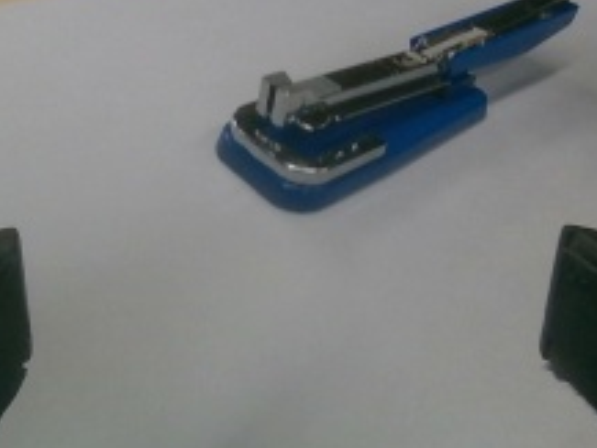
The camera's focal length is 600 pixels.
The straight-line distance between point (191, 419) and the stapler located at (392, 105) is 16 cm.
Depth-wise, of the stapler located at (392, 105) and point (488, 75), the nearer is the stapler located at (392, 105).
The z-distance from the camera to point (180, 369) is 17 cm.
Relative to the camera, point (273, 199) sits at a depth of 23 cm.
